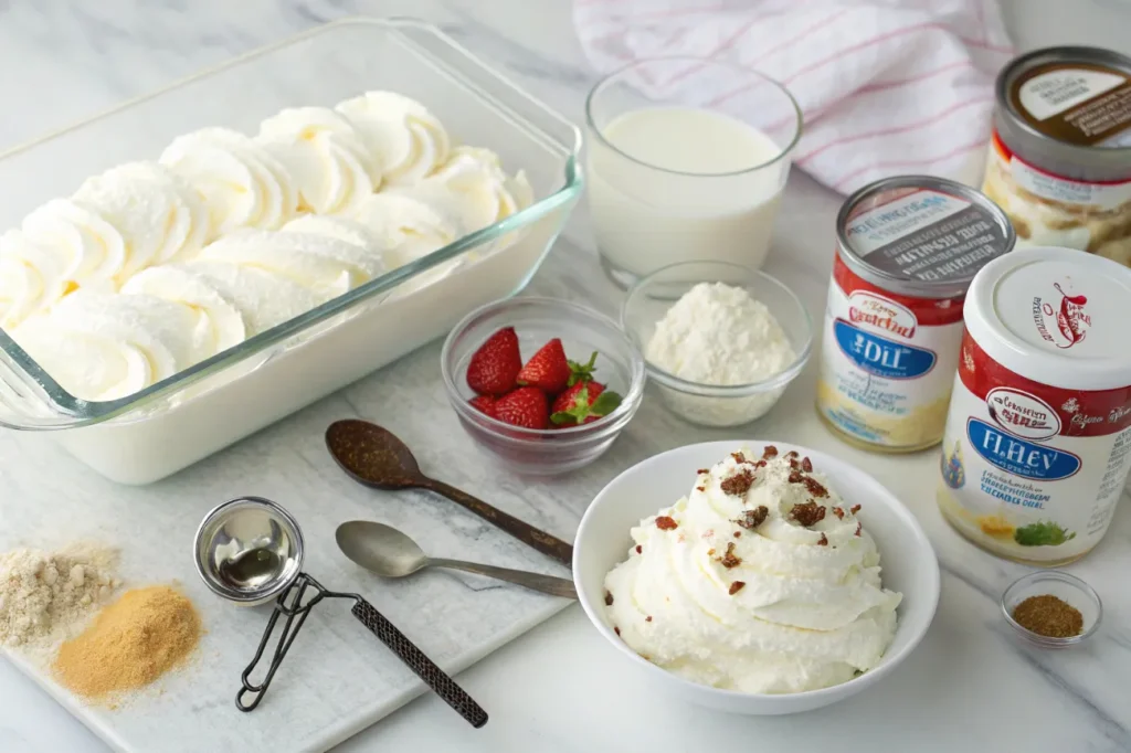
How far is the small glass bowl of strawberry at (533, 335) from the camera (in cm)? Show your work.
Edge pixels: (443, 380), (646, 380)
True size parallel to the image plane ≈ 9.4 cm
Apparent size = 646 − 443 = 203 px
Focal length ≈ 2770 px
Depth = focal length × true size / apparent size = 2770 × 9.4 / 203 = 128.3 cm
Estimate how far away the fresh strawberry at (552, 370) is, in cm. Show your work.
Edge pixels: (530, 357), (589, 379)
True size parallel to the image plane ≈ 2.9 cm
Apparent size = √((589 − 530)² + (379 − 357)²) = 63 px
Depth = focal length × true size / apparent size = 2770 × 2.9 / 63 = 127.5 cm
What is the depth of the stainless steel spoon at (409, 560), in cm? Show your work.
Edge pixels: (337, 527), (576, 599)
True size parallel to the image plane ≈ 11.0 cm
Apparent size = √((576 − 337)² + (599 − 527)²) = 250 px
Depth = focal length × true size / apparent size = 2770 × 11.0 / 250 = 121.9 cm
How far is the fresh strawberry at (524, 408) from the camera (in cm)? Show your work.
Edge pixels: (491, 409), (549, 408)
True size parallel to the image plane ≈ 2.6 cm
Apparent size = √((549 − 491)² + (409 − 408)²) = 58 px
Depth = focal length × true size / apparent size = 2770 × 2.6 / 58 = 124.2 cm
